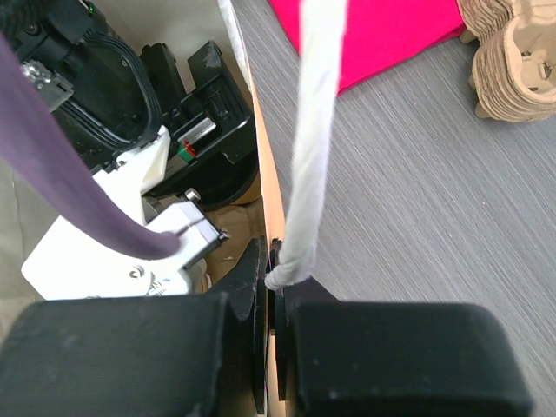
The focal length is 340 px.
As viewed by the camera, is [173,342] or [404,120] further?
[404,120]

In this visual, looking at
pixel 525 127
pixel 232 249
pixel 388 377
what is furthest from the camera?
pixel 525 127

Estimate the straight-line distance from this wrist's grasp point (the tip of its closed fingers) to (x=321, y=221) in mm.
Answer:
261

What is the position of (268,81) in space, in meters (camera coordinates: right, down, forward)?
(-0.014, -0.158, 0.423)

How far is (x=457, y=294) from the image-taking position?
0.410 m

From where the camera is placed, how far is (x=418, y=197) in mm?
422

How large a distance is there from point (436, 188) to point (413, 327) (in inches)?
17.20

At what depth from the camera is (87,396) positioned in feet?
0.095

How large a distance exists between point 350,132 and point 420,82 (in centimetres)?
12.2

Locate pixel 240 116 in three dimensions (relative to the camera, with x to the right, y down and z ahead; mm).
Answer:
(-18, -43, 160)

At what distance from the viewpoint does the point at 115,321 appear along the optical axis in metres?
0.033

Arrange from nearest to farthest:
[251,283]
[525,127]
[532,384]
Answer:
[251,283] → [532,384] → [525,127]

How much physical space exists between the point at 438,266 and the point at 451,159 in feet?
0.453

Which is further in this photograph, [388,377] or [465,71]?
[465,71]

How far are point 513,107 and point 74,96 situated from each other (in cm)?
42.4

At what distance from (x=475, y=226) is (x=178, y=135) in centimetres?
40.1

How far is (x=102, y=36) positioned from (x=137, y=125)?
0.038 metres

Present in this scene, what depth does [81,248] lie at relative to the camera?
117 millimetres

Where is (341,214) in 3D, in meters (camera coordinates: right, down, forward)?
(0.075, 0.007, 0.409)

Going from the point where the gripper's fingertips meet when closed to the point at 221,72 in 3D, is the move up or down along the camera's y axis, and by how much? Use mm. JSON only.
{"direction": "up", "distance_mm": 91}

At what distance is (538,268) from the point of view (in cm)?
42.6

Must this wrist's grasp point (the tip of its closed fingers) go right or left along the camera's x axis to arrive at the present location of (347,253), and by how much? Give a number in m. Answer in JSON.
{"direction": "right", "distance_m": 0.084}

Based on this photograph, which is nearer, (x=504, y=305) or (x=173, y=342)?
(x=173, y=342)

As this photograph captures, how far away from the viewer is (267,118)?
41.6 centimetres

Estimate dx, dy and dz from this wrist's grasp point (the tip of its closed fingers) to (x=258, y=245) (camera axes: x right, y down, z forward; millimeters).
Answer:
(-6, -3, -14)

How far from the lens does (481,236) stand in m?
0.424

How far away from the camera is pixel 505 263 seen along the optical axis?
422 millimetres
